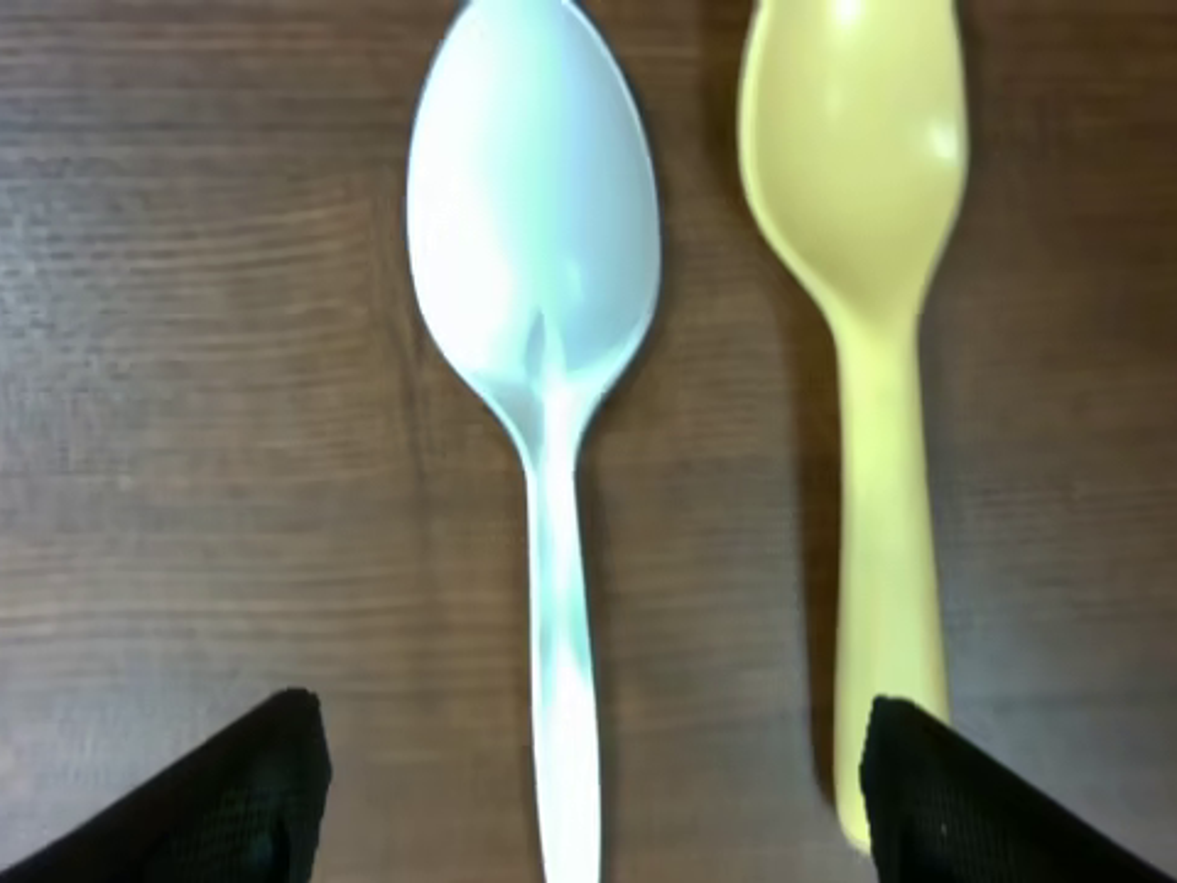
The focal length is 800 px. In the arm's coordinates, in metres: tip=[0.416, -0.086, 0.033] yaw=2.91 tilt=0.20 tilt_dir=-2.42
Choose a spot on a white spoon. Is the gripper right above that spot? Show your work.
White spoon: pixel (540, 271)
Where the gripper would land: (564, 577)
Gap right in the picture ~ -0.003 m
Gap up in the picture ~ 0.052 m
Picture right, in the arm's axes = (cos(yaw), sin(yaw)) = (cos(2.91), sin(2.91)) = (-0.973, 0.230)
Picture up, in the arm's axes = (-sin(yaw), cos(yaw)) = (-0.230, -0.973)
Move = gap right * picture right + gap up * picture up = -0.003 * (-0.973, 0.230) + 0.052 * (-0.230, -0.973) = (-0.009, -0.051) m
Target = tip + move = (0.416, -0.086) + (-0.009, -0.051) = (0.407, -0.137) m
Length of the move = sqrt((-0.009)**2 + (-0.051)**2) = 0.052 m
Lined up (within 0.02 m)? 0.052 >= 0.02, so no
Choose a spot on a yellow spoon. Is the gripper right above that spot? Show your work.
Yellow spoon: pixel (859, 148)
Where the gripper would land: (564, 577)
Gap right in the picture ~ 0.041 m
Gap up in the picture ~ 0.069 m
Picture right, in the arm's axes = (cos(yaw), sin(yaw)) = (cos(2.91), sin(2.91)) = (-0.973, 0.230)
Picture up, in the arm's axes = (-sin(yaw), cos(yaw)) = (-0.230, -0.973)
Move = gap right * picture right + gap up * picture up = 0.041 * (-0.973, 0.230) + 0.069 * (-0.230, -0.973) = (-0.056, -0.058) m
Target = tip + move = (0.416, -0.086) + (-0.056, -0.058) = (0.360, -0.144) m
Length of the move = sqrt((-0.056)**2 + (-0.058)**2) = 0.081 m
Lined up (within 0.02 m)? 0.081 >= 0.02, so no
